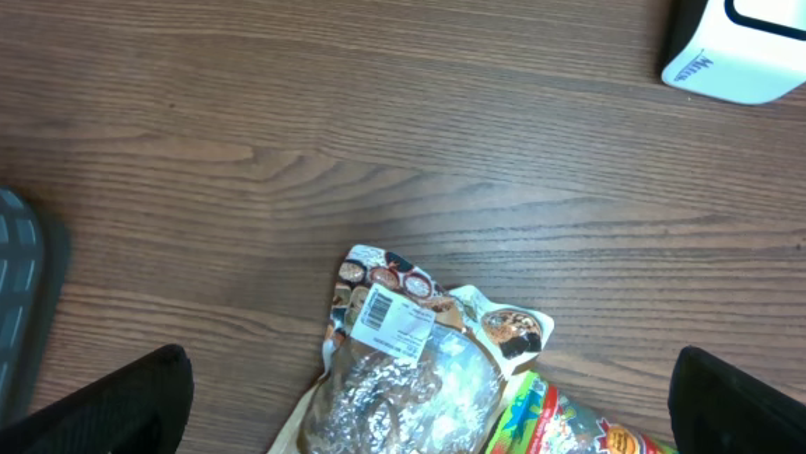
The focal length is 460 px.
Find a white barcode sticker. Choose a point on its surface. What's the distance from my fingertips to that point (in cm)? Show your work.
Where the fingertips would meet: pixel (421, 372), depth ≈ 9.5 cm
White barcode sticker: pixel (396, 318), depth ≈ 30.7 cm
Forward = object depth - fingertip depth = 30.7 - 9.5 = 21.2 cm
Right of the fingertips ≈ -1.9 cm
Down from the fingertips ≈ 3.8 cm
Straight-line distance = √(forward² + right² + down²) = √(21.2² + (-1.9)² + 3.8²) = 21.6 cm
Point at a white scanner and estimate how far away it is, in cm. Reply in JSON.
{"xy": [759, 28], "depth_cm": 29.7}
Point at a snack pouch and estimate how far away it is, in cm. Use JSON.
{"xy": [437, 387], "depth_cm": 30.1}
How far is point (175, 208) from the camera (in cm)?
34.6
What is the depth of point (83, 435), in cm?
6.5
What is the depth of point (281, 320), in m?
0.340
